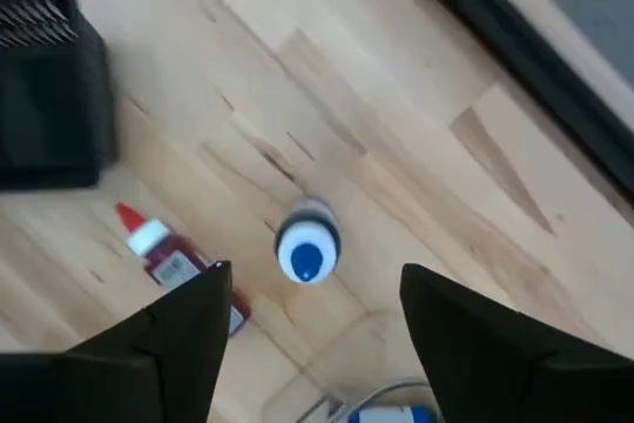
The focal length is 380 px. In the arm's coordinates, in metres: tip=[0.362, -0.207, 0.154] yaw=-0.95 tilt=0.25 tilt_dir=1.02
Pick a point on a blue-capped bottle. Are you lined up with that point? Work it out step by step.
Blue-capped bottle: at (309, 241)
Spot straight below the gripper: (318, 234)
Gap right in the image ~ -0.005 m
Gap up in the image ~ -0.003 m
Image right, in the arm's axes = (cos(yaw), sin(yaw)) = (cos(-0.95), sin(-0.95)) = (0.582, -0.813)
Image up, in the arm's axes = (-sin(yaw), cos(yaw)) = (0.813, 0.582)
Move = gap right * image right + gap up * image up = -0.005 * (0.582, -0.813) + (-0.003) * (0.813, 0.582) = (-0.005, 0.002) m
Goal = tip + move = (0.362, -0.207) + (-0.005, 0.002) = (0.357, -0.205) m
Distance to move = sqrt((-0.005)**2 + 0.002**2) = 0.005 m
Lined up (within 0.02 m)? 0.005 < 0.02, so yes
